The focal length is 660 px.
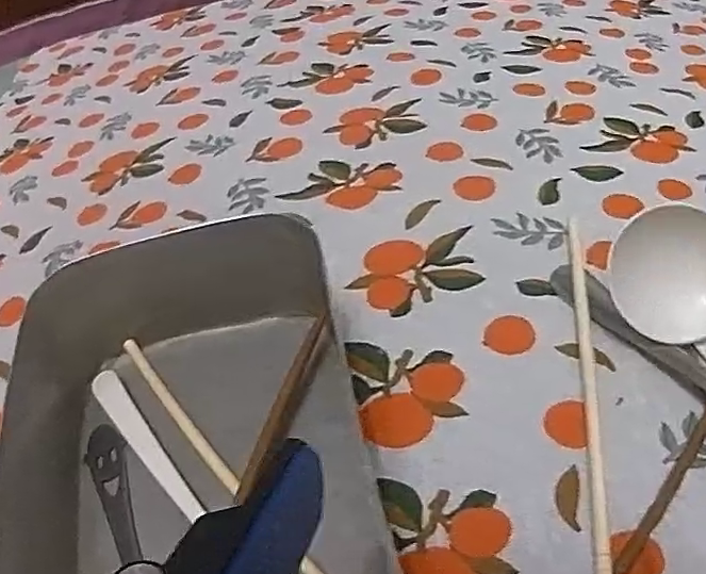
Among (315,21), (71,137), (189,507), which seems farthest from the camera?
(315,21)

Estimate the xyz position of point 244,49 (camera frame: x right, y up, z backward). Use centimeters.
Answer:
(-9.9, 19.4, -52.1)

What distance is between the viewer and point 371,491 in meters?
0.220

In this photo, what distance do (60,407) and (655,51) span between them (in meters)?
0.457

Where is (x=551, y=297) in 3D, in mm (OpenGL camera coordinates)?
(85, -5, -273)

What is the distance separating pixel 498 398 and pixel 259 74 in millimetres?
338

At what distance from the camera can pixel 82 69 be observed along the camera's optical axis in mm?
557

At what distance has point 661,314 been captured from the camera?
0.760 ft

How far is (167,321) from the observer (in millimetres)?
279

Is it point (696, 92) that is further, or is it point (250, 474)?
point (696, 92)

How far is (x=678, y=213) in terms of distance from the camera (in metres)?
0.234

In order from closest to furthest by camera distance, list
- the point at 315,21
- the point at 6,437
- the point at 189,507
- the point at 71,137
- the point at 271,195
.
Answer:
1. the point at 6,437
2. the point at 189,507
3. the point at 271,195
4. the point at 71,137
5. the point at 315,21

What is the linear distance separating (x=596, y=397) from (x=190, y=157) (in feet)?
0.945

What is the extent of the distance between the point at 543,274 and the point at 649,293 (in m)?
0.059

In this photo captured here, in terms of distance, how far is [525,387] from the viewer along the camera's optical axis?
242 mm

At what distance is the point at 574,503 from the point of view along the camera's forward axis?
20.4 centimetres

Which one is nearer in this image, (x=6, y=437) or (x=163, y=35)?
(x=6, y=437)

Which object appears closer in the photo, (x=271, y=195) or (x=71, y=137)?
(x=271, y=195)

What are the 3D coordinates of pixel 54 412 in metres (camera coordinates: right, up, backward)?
(-0.121, -0.048, -0.238)

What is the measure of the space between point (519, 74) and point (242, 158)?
0.649 ft

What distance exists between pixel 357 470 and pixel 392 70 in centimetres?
31.3

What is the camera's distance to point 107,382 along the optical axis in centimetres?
26.7

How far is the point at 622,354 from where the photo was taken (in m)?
0.245
